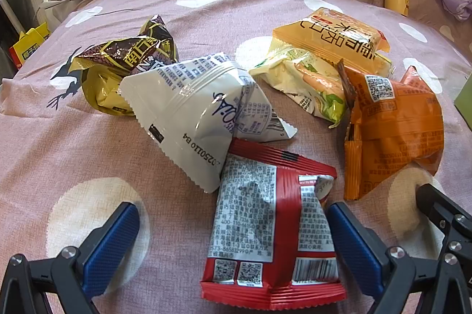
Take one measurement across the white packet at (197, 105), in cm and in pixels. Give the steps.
Actual span ≈ 5.6 cm
Endpoints: (158, 146), (238, 64)
Span in the image = √((238 - 158)² + (146 - 64)²) = 115 px
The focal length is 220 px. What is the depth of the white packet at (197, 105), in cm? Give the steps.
Distance = focal length × actual span / span in the image = 220 × 5.6 / 115 = 10.7 cm
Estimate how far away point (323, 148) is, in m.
0.13
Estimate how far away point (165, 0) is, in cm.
27.8
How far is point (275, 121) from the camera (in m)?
0.12
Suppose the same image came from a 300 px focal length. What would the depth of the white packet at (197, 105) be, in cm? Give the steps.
Distance = focal length × actual span / span in the image = 300 × 5.6 / 115 = 14.6 cm
